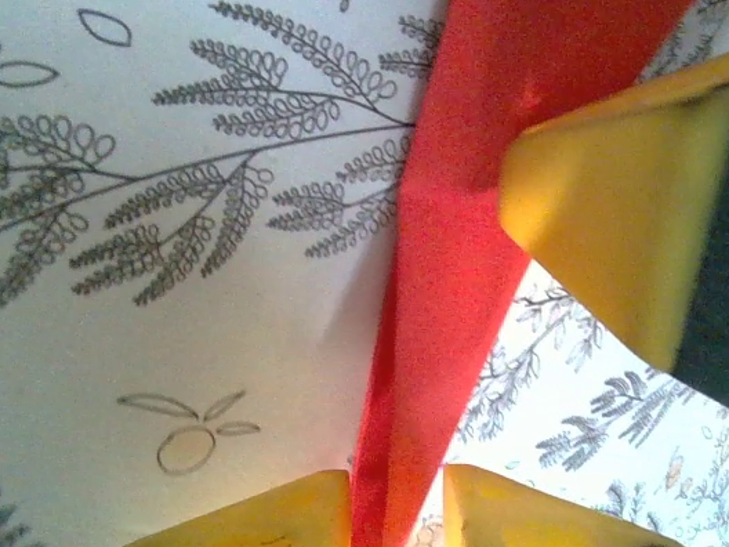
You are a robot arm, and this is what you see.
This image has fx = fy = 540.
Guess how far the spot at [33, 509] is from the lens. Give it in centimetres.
The depth is 7.2 cm.
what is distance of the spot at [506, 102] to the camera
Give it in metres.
The spot at [506, 102] sits about 0.096 m away.
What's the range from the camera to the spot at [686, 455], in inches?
The camera is 7.7 in from the spot at [686, 455].
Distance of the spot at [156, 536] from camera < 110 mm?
yep
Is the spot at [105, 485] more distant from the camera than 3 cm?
yep
